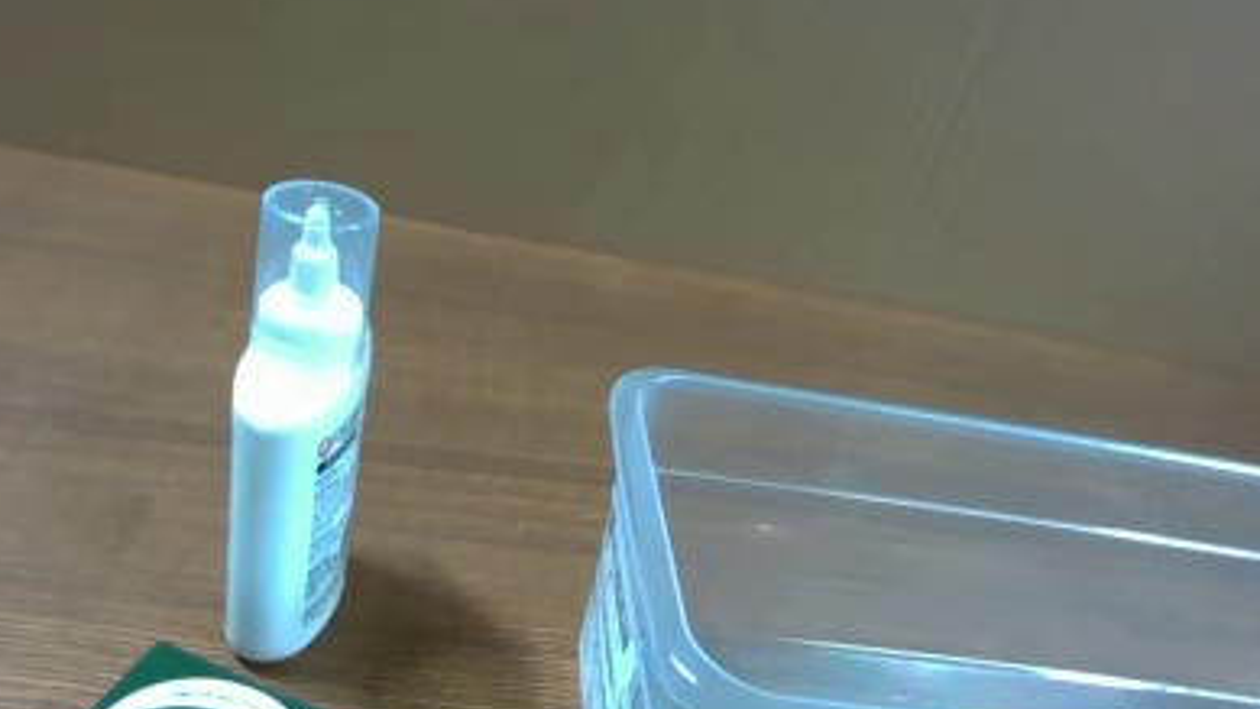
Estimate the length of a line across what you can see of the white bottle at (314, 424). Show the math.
True size ≈ 3.4 cm
Edges: (233, 415), (362, 430)
Apparent size = √((362 - 233)² + (430 - 415)²) = 130 px
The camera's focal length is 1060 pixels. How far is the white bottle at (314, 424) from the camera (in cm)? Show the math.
Depth = focal length · true size / apparent size = 1060 · 3.4 / 130 = 27.7 cm
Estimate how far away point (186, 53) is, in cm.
55.6
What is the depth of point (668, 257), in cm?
63.5
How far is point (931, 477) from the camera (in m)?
0.33
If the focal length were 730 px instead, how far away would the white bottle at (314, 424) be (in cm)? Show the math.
Depth = focal length · true size / apparent size = 730 · 3.4 / 130 = 19.1 cm
